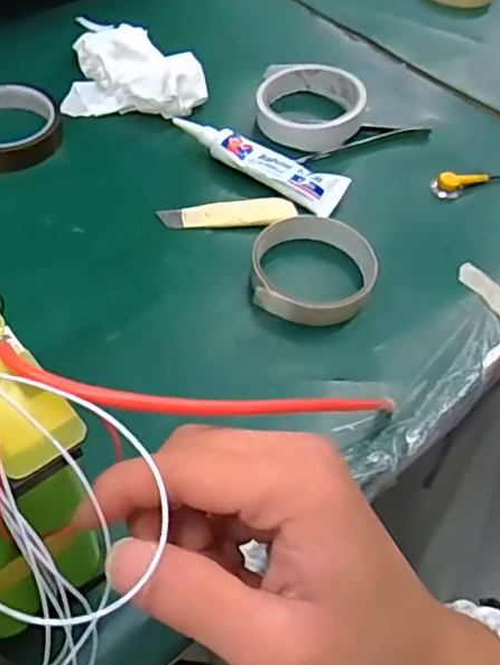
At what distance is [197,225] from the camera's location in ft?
1.567

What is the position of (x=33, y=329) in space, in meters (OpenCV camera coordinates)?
(-0.138, -0.002, 0.397)

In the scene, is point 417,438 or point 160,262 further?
point 160,262

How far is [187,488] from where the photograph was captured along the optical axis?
207 millimetres

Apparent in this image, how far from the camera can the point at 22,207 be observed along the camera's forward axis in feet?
1.561

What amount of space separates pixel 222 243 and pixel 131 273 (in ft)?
0.236

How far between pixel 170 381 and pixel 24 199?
0.203 meters

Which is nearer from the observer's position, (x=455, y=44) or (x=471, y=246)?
(x=471, y=246)

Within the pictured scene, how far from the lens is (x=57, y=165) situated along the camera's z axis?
20.20 inches

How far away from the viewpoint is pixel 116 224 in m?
0.471

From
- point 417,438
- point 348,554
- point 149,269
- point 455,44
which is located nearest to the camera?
point 348,554

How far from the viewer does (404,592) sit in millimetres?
206

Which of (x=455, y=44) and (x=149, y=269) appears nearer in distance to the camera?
(x=149, y=269)

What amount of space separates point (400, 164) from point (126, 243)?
0.773 feet

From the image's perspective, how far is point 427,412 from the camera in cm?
39.8

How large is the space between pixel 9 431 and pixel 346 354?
0.260m

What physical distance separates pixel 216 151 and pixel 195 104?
6.5 cm

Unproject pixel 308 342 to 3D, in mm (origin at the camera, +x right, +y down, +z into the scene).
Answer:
(38, 6, 437)

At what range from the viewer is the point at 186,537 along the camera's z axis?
23.9 cm

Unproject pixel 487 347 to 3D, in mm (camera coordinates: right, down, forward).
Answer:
(150, 9, 435)

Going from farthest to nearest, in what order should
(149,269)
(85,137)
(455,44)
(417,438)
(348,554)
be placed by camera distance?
(455,44) > (85,137) > (149,269) > (417,438) > (348,554)

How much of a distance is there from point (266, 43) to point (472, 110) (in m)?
0.204

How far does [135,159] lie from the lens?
52.6 cm
